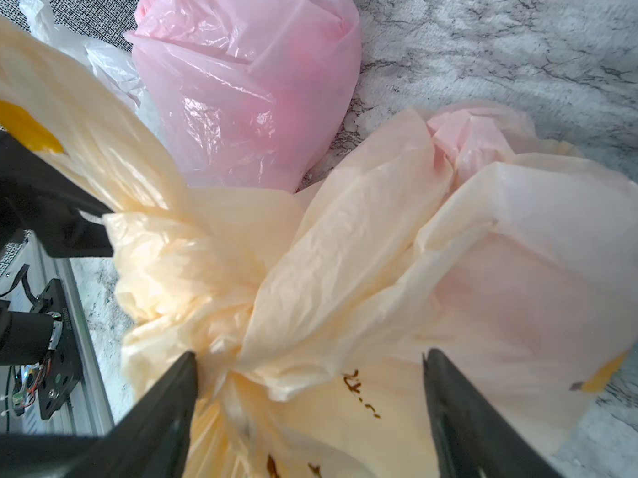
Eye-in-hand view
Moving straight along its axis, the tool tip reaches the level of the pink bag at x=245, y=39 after 23.8 cm.
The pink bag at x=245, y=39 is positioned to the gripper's left.
